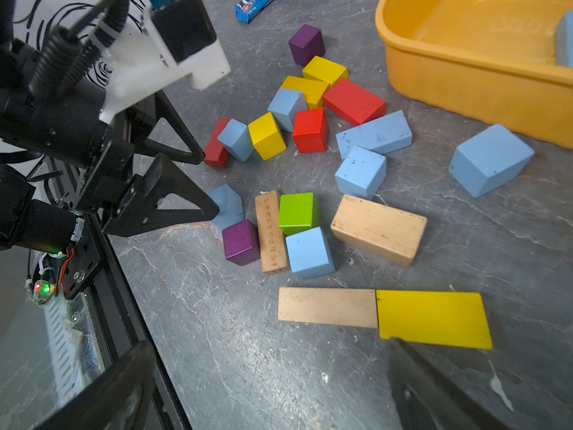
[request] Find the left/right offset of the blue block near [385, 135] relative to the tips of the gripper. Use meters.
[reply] right by 0.101 m
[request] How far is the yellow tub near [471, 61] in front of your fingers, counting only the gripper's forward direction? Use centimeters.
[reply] approx. 11.7 cm
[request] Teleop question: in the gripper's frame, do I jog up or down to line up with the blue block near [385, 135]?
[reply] up
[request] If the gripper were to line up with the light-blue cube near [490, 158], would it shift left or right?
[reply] right
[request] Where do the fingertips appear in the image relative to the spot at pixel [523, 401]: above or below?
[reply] above
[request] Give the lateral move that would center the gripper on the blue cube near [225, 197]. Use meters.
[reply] left by 0.047 m
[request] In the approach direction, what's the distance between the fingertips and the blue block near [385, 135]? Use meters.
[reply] approx. 0.159 m
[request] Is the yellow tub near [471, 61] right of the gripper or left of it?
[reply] right
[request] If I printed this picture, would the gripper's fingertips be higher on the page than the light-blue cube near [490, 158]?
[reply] no
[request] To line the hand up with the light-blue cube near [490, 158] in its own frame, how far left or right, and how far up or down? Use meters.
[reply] right by 0.147 m and up by 0.047 m
